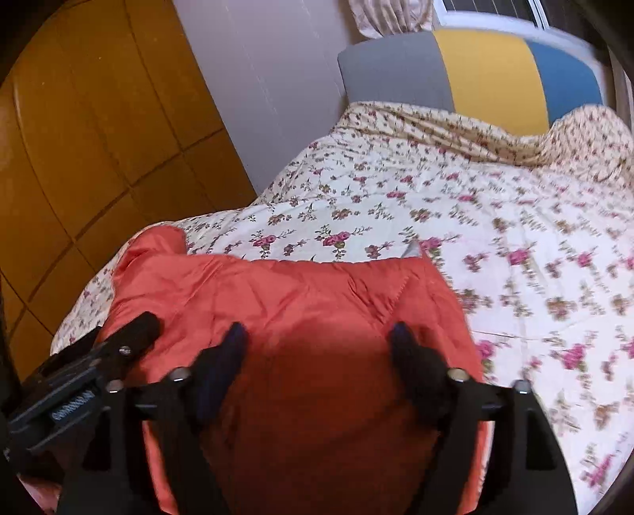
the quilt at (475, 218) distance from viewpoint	22 cm
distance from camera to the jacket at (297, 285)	14 cm
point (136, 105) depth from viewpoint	80 cm
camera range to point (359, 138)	68 cm
